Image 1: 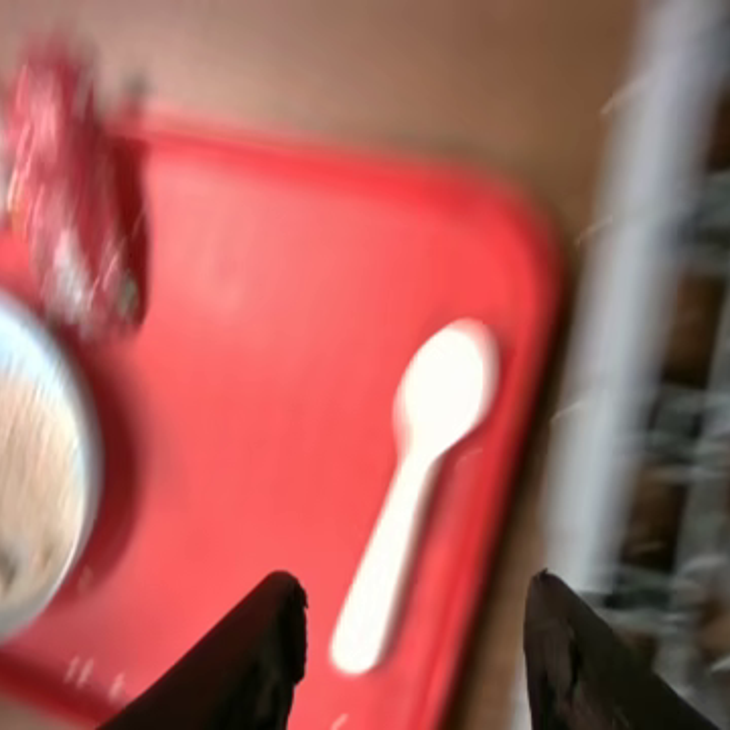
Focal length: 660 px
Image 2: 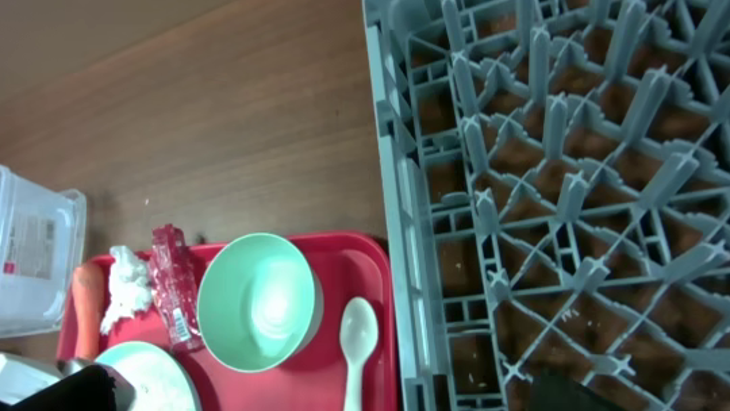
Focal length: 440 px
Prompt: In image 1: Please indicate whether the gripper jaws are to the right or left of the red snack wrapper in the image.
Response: right

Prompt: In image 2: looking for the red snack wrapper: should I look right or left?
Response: left

